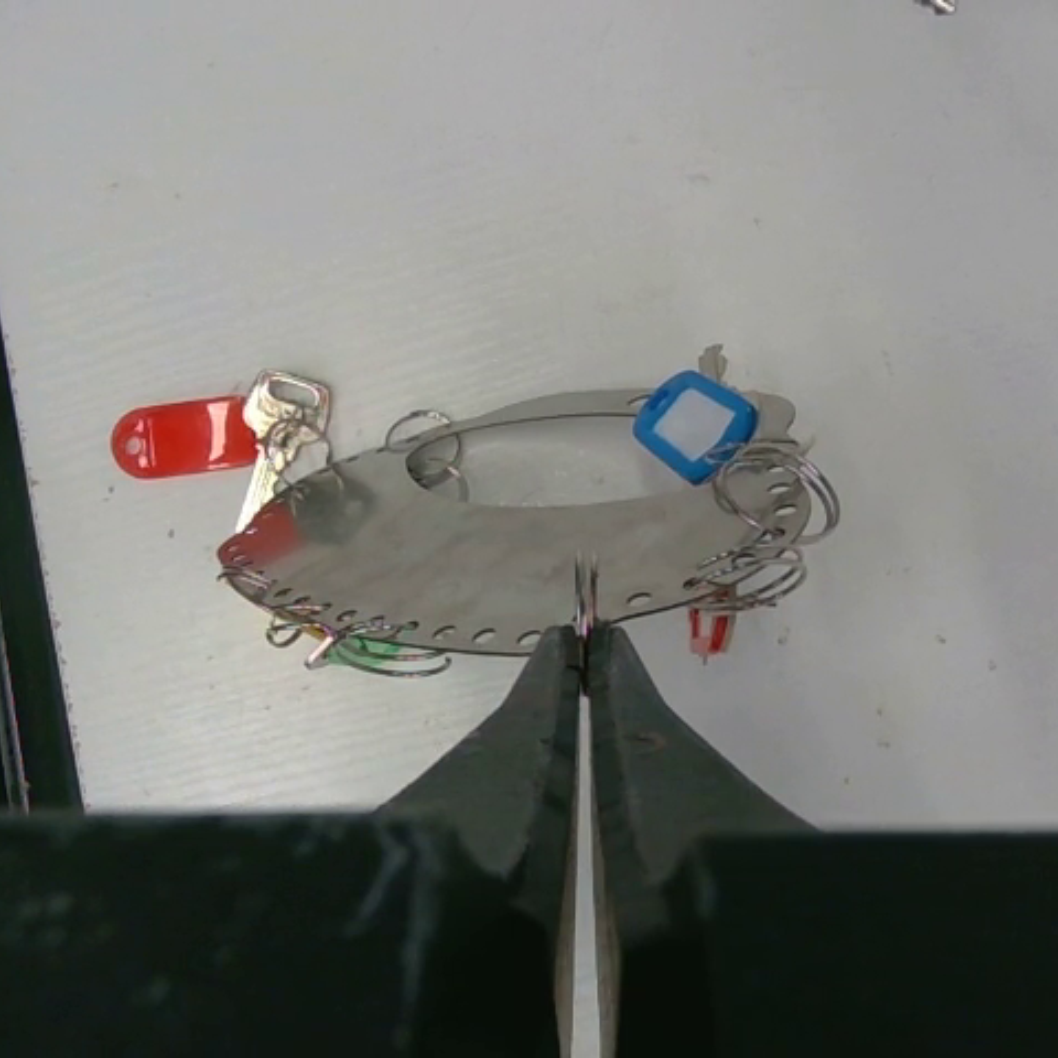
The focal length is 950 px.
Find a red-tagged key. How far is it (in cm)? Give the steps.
Location: (175, 439)
Edges: (113, 447), (249, 429)
Apparent size = sqrt((249 - 113)**2 + (447 - 429)**2) = 137 px
True size ~ 4.3 cm
Distance from the camera = focal length * true size / apparent size = 950 * 4.3 / 137 = 29.8 cm
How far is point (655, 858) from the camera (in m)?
0.065
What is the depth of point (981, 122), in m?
0.304
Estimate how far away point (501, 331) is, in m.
0.298
